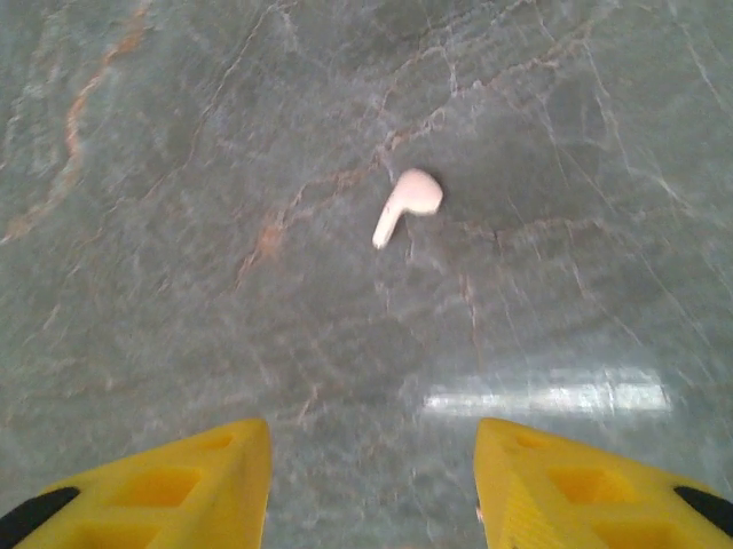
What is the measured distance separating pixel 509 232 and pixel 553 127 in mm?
36

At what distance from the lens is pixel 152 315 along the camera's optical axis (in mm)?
231

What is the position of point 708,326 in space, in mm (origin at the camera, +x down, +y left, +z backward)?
(18, -107, -141)

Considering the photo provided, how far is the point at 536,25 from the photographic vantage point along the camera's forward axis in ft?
0.430

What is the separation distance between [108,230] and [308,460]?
15.3cm

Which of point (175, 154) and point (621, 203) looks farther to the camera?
point (175, 154)

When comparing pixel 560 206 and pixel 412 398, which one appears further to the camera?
pixel 412 398

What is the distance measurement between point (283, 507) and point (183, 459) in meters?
0.200

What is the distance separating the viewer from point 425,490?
20.4cm

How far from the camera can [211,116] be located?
0.592 feet

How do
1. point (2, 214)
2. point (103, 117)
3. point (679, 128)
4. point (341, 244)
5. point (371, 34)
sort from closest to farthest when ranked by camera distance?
point (679, 128)
point (371, 34)
point (341, 244)
point (103, 117)
point (2, 214)

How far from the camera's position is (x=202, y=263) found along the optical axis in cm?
20.8

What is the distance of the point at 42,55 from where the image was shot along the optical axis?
0.661 ft

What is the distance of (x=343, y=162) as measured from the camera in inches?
6.57

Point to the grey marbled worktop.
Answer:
(172, 229)

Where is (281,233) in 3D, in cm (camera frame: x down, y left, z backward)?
(-1.5, 3.7, -18.7)

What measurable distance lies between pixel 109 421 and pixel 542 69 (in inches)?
11.88

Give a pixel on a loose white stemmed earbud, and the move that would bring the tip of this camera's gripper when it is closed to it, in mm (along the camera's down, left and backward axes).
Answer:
(407,204), offset (-58, -12, -62)

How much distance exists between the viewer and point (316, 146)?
0.553 feet
